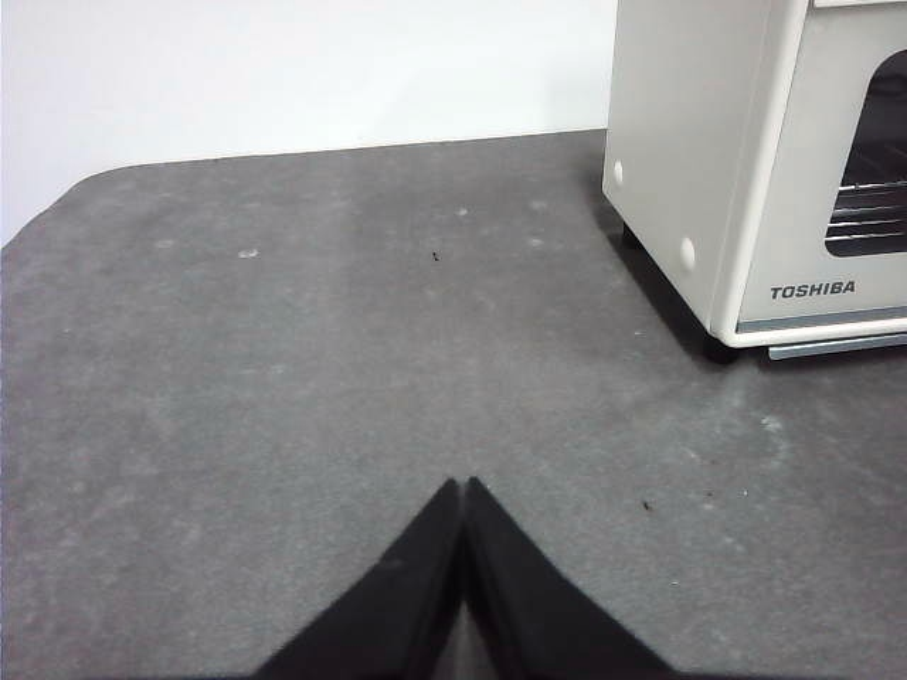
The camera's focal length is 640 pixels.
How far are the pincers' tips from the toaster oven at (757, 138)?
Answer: approximately 21.5 centimeters
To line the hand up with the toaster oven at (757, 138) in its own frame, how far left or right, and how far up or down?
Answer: 11.8 centimeters right, 5.6 centimeters up
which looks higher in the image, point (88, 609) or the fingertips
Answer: the fingertips
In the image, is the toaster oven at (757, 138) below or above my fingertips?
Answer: above
